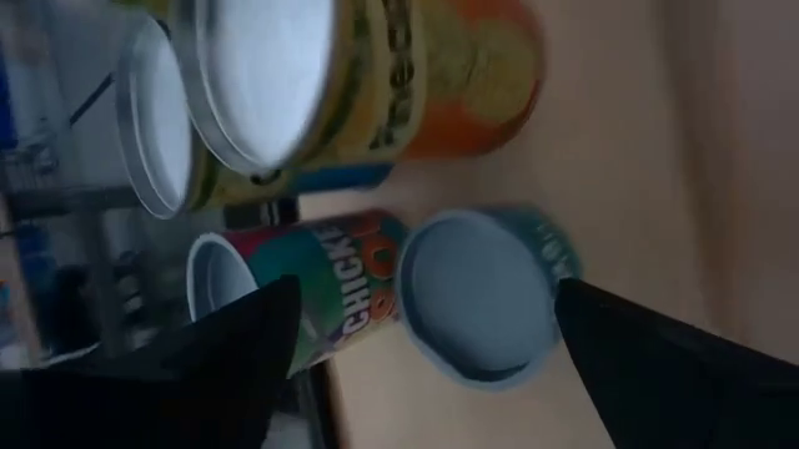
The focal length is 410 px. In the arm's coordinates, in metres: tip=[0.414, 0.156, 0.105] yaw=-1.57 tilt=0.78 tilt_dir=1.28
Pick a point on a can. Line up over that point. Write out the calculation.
Can: at (333, 251)
Spot straight below the gripper: (503, 275)
Offset right in the picture ≈ -0.053 m
Offset up in the picture ≈ 0.005 m
Picture right, in the arm's axes = (cos(yaw), sin(yaw)) = (cos(-1.57), sin(-1.57)) = (0.001, -1.000)
Picture up, in the arm's axes = (-sin(yaw), cos(yaw)) = (1.000, 0.001)
Move = offset right · picture right + offset up · picture up = -0.053 · (0.001, -1.000) + 0.005 · (1.000, 0.001) = (0.005, 0.053) m
New position = tip + move = (0.414, 0.156) + (0.005, 0.053) = (0.419, 0.209) m
Distance to move = √(0.005² + 0.053²) = 0.053 m
Lined up to begin with (within 0.02 m)? 0.053 ≥ 0.02, so no
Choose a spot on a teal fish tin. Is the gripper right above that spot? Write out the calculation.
Teal fish tin: at (487, 257)
Spot straight below the gripper: (503, 275)
Offset right in the picture ≈ -0.006 m
Offset up in the picture ≈ 0.005 m
Picture right, in the arm's axes = (cos(yaw), sin(yaw)) = (cos(-1.57), sin(-1.57)) = (0.001, -1.000)
Picture up, in the arm's axes = (-sin(yaw), cos(yaw)) = (1.000, 0.001)
Move = offset right · picture right + offset up · picture up = -0.006 · (0.001, -1.000) + 0.005 · (1.000, 0.001) = (0.005, 0.006) m
New position = tip + move = (0.414, 0.156) + (0.005, 0.006) = (0.419, 0.162) m
Distance to move = √(0.005² + 0.006²) = 0.008 m
Lined up (within 0.02 m)? 0.008 < 0.02, so yes
